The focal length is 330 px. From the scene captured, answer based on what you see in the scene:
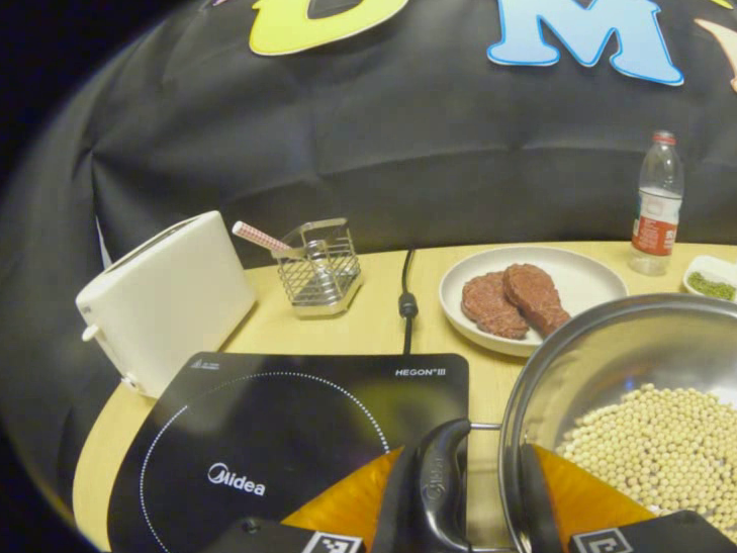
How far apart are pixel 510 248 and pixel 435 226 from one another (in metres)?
0.148

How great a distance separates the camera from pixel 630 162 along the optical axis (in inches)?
13.87

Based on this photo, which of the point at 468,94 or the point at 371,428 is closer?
the point at 371,428

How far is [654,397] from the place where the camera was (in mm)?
151

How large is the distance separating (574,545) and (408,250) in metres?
0.503

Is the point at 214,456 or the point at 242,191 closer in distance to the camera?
the point at 214,456

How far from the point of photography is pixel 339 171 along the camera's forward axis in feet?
1.636

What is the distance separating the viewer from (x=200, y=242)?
37.9 cm

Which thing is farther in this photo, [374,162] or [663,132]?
[374,162]

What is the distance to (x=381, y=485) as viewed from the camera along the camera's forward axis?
102mm

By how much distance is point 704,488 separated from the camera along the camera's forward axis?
67 mm

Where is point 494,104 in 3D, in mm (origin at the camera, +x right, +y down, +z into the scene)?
(159, -296, 389)

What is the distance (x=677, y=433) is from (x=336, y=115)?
1.957 ft

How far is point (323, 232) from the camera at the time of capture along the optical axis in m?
0.451

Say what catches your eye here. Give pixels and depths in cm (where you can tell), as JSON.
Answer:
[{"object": "wire basket", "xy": [320, 264]}, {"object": "black induction cooktop", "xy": [290, 441], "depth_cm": 17.1}, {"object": "bottle", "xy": [654, 203], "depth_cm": 27.0}, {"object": "divided dish", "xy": [730, 284], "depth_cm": 21.5}, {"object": "white toaster", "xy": [164, 294]}, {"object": "steel pot", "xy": [684, 421], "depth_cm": 12.1}]

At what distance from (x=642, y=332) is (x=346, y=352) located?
282 mm

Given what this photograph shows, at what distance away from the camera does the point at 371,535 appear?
0.069 m

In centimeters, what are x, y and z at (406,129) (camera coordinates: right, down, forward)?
(4.2, -25.3, 44.5)
